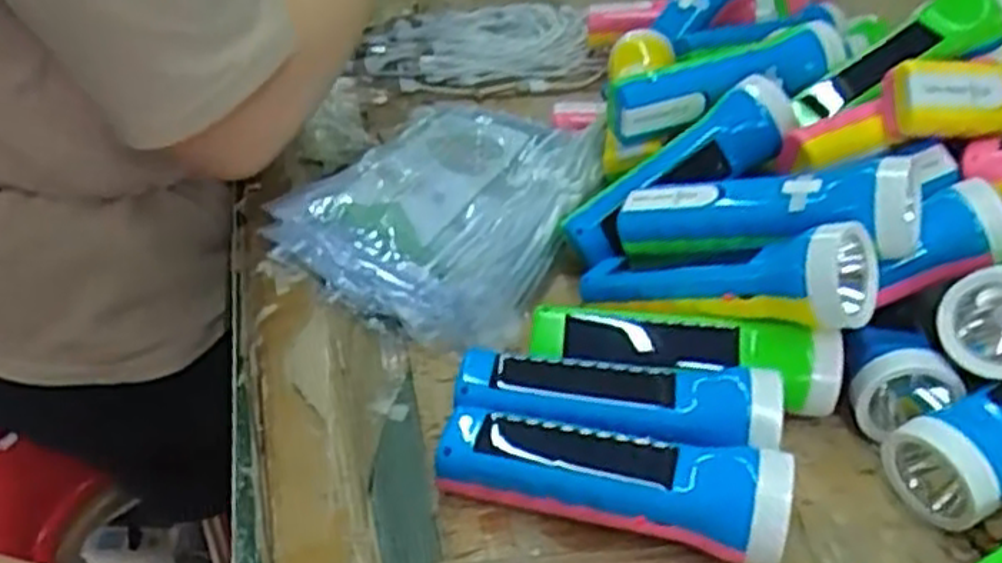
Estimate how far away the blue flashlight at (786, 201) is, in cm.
51.6
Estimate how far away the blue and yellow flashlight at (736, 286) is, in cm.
50.5
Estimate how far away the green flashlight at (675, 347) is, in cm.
48.2
